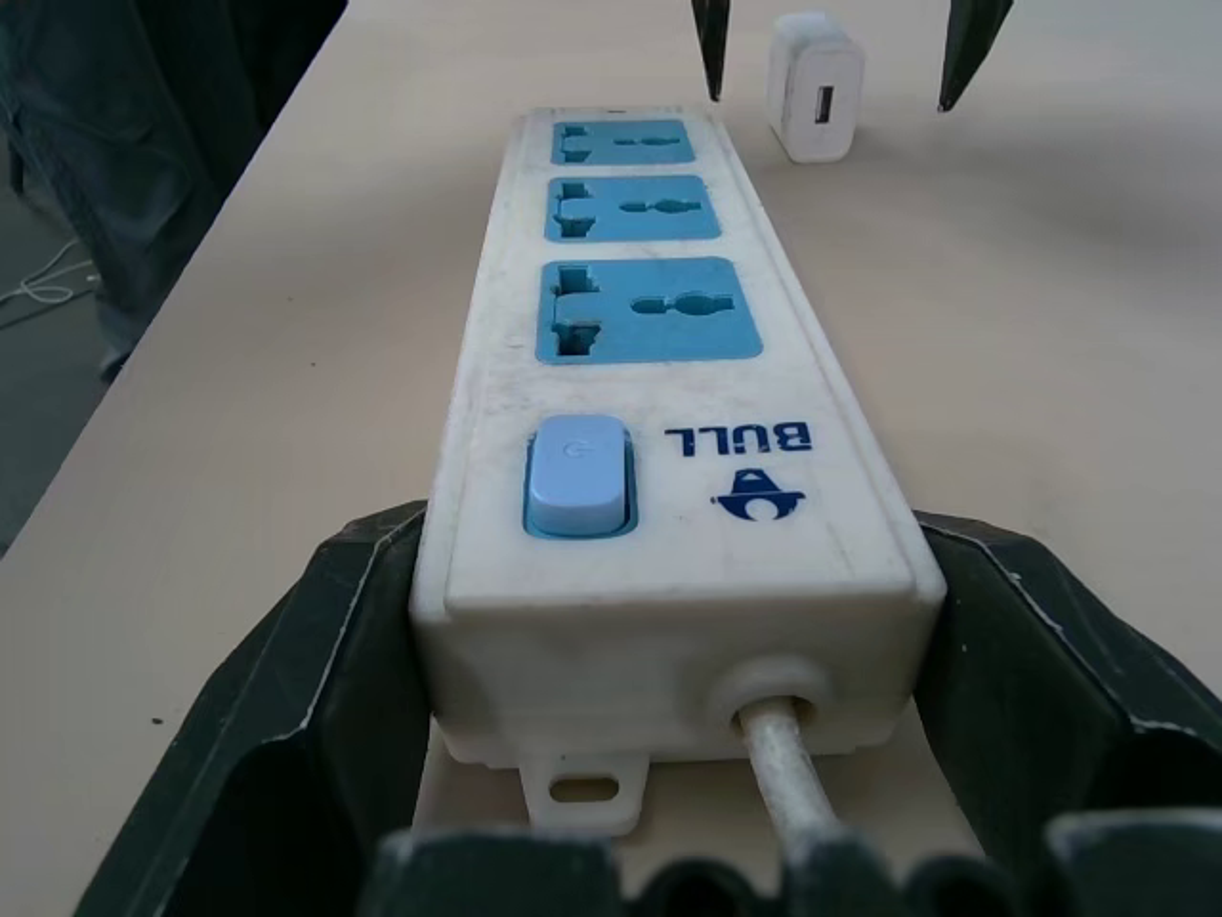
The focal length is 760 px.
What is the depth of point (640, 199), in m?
0.146
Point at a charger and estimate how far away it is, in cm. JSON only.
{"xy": [810, 94], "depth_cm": 22.2}
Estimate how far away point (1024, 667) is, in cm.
6.6
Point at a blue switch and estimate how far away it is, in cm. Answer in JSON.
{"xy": [577, 476], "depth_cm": 7.9}
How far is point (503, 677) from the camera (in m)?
0.077
